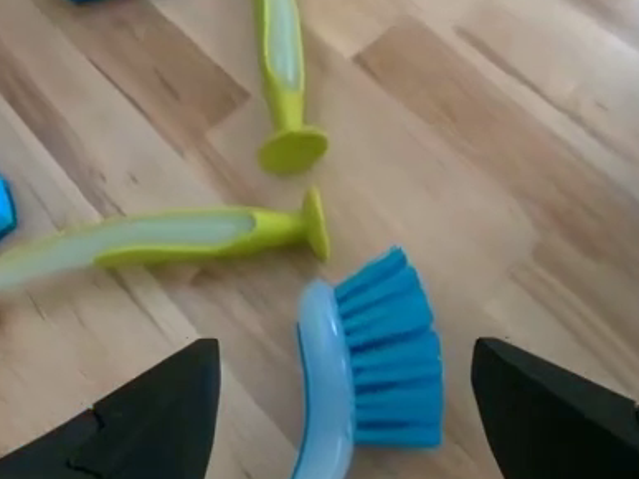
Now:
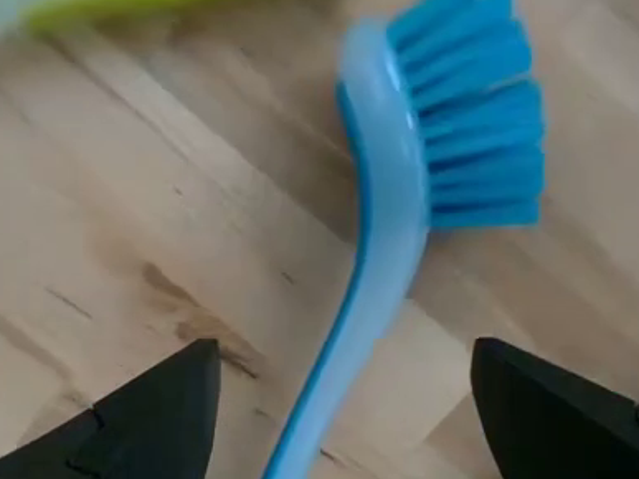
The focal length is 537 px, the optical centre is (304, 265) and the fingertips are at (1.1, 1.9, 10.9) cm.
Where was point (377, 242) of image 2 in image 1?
[313, 443]
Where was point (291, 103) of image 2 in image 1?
[271, 334]
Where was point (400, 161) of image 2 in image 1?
[333, 383]
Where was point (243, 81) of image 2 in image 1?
[239, 316]
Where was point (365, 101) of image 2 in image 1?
[312, 336]
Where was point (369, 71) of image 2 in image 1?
[316, 316]
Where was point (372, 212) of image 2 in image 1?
[311, 419]
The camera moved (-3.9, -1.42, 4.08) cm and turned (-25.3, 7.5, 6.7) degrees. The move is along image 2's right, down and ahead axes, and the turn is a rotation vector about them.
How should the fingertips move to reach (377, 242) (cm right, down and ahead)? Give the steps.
In image 1: (313, 443)
Lens distortion: small
Corrected for the turn = (313, 443) rotated by (25.3, -7.5, -6.7) degrees = (249, 202)
Shift in x = 249 - 377 = -128 px
Pixels from centre = 249 - 304 = -55 px
Depth = (focal length * move right - pixels from centre * move ahead) / shift = (537 * (-3.9) - (-55) * 4.08) / (-128) = (-2094.3 - (-224.4)) / (-128) = -1869.9 / (-128) = 14.6 cm
Right of the camera = (x - centre x) * depth / focal length = (377 - 304) * 14.6 / 537 = 2.0 cm
Down from the camera = (y - centre y) * depth / focal length = (242 - 265) * 14.6 / 537 = -0.6 cm
From the fingertips = (right, down, depth) - fingertips = (2.0, -0.6, 14.6) - (1.1, 1.9, 10.9) = (0.9, -2.5, 3.7) cm
Would closing now pinch that exact spot? no
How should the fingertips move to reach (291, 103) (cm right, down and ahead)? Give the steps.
In image 1: (271, 334)
Lens distortion: small
Corrected for the turn = (271, 334) rotated by (25.3, -7.5, -6.7) degrees = (190, 98)
Shift in x = 190 - 291 = -101 px
Pixels from centre = 190 - 304 = -114 px
Depth = (focal length * move right - pixels from centre * move ahead) / shift = (537 * (-3.9) - (-114) * 4.08) / (-101) = (-2094.3 - (-465.12)) / (-101) = -1629.18 / (-101) = 16.1 cm
Right of the camera = (x - centre x) * depth / focal length = (291 - 304) * 16.1 / 537 = -0.4 cm
Down from the camera = (y - centre y) * depth / focal length = (103 - 265) * 16.1 / 537 = -4.9 cm
From the fingertips = (right, down, depth) - fingertips = (-0.4, -4.9, 16.1) - (1.1, 1.9, 10.9) = (-1.5, -6.8, 5.2) cm
Would closing now pinch that exact spot? no
